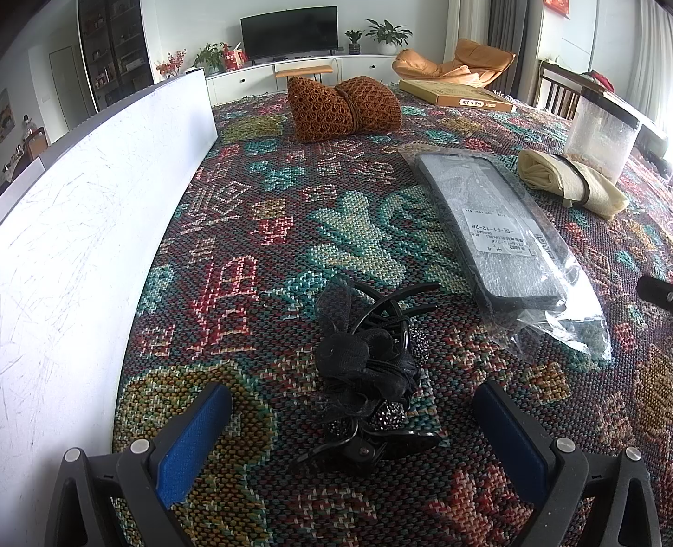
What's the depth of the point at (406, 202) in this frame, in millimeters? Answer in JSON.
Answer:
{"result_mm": 193}
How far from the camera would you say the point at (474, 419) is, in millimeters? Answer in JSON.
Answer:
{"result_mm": 95}
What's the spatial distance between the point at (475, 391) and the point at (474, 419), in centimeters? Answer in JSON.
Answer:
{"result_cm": 1.2}
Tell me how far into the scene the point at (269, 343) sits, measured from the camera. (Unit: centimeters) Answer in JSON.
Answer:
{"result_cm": 12.7}
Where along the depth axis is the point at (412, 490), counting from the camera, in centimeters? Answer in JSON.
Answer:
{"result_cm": 7.9}
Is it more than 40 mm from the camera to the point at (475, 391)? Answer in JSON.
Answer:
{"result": true}
